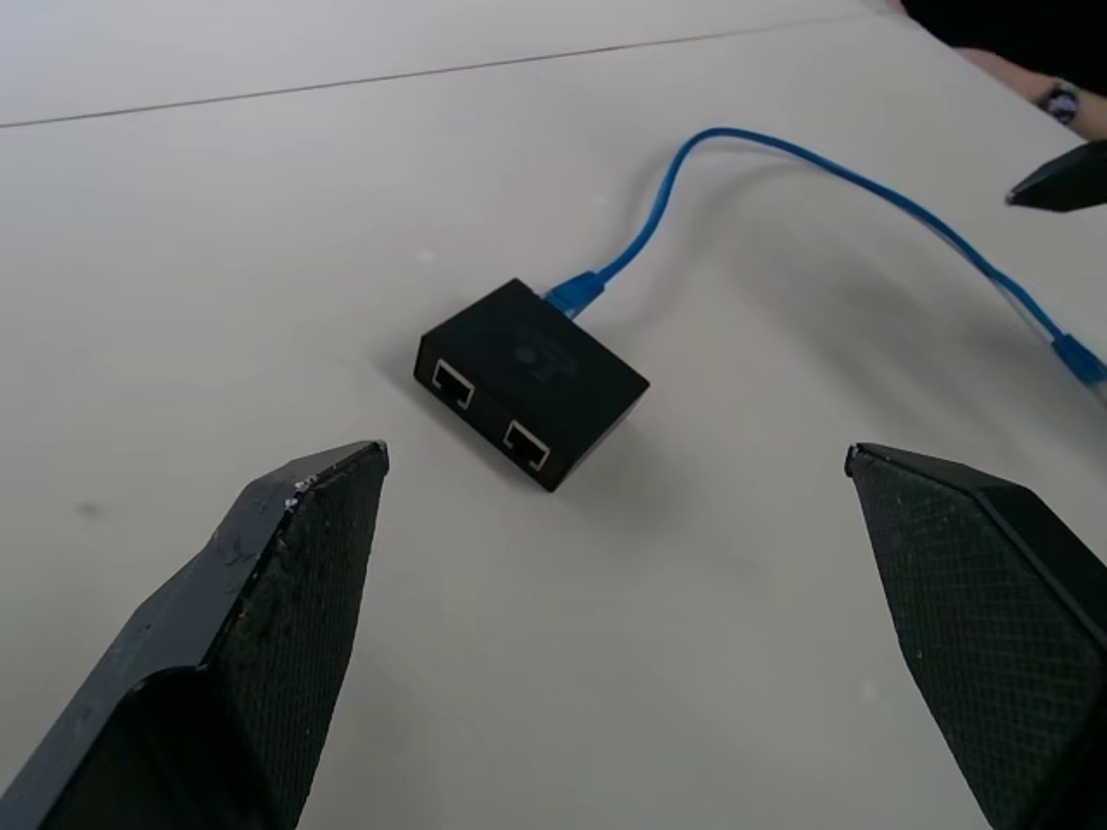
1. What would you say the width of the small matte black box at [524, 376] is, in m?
0.050
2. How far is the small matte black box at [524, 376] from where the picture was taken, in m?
0.175
